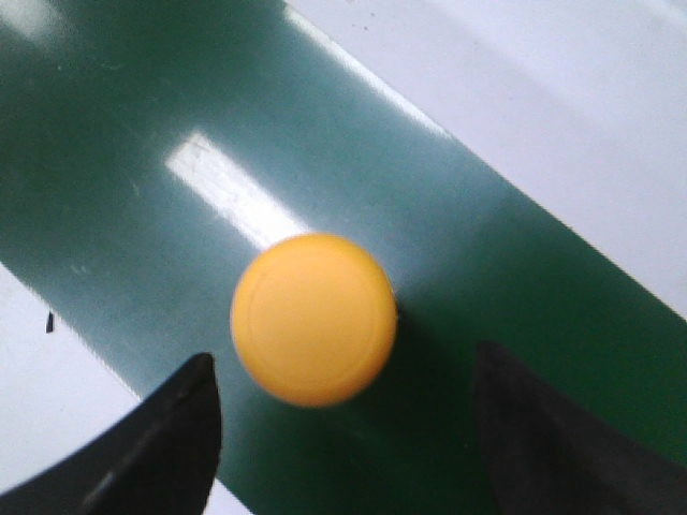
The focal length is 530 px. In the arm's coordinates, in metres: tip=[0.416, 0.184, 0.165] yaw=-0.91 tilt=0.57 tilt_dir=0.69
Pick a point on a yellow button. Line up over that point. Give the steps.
Yellow button: at (313, 318)
Going straight down, the gripper lands at: (353, 389)
Error right in the image ≈ -0.009 m
Error up in the image ≈ 0.017 m
Image right, in the arm's axes = (cos(yaw), sin(yaw)) = (cos(-0.91), sin(-0.91)) = (0.614, -0.790)
Image up, in the arm's axes = (-sin(yaw), cos(yaw)) = (0.790, 0.614)
Move = error right · image right + error up · image up = -0.009 · (0.614, -0.790) + 0.017 · (0.790, 0.614) = (0.008, 0.018) m
Goal = tip + move = (0.416, 0.184) + (0.008, 0.018) = (0.424, 0.202) m
Length of the move = √(0.008² + 0.018²) = 0.01970 m
Already lined up (within 0.02 m)? 0.01970 < 0.02, so yes
